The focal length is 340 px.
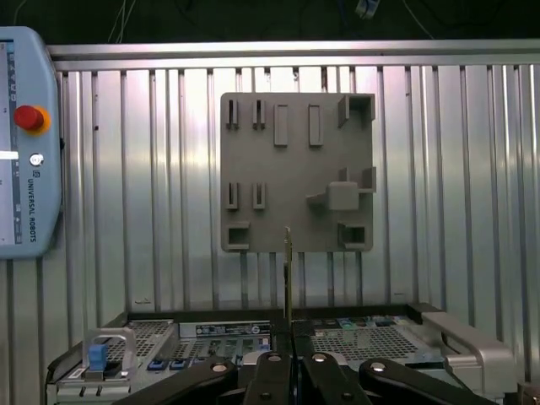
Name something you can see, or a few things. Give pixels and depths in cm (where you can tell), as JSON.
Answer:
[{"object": "ram", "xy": [288, 271]}, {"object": "teach pendant", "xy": [24, 143], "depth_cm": 42.0}]

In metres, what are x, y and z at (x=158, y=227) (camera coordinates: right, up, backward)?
(-0.151, -0.027, -0.457)

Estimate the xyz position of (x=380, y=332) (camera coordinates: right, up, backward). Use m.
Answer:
(0.131, -0.146, -0.387)

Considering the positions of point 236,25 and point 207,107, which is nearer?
point 207,107

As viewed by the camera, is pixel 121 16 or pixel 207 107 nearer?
pixel 207 107

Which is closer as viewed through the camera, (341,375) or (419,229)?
(341,375)

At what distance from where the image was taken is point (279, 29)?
1290 mm

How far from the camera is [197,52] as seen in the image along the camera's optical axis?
46.2 cm

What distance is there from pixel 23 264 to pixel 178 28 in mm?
1136

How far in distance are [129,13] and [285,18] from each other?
60.6 cm

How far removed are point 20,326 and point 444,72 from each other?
2.246 ft

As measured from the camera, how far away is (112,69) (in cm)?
45.9

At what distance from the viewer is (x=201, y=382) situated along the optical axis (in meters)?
0.097

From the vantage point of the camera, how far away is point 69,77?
456 millimetres

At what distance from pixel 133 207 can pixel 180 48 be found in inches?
9.06

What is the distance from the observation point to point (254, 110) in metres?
0.435

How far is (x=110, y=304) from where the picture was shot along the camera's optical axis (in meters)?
0.452

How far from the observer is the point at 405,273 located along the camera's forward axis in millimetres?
464
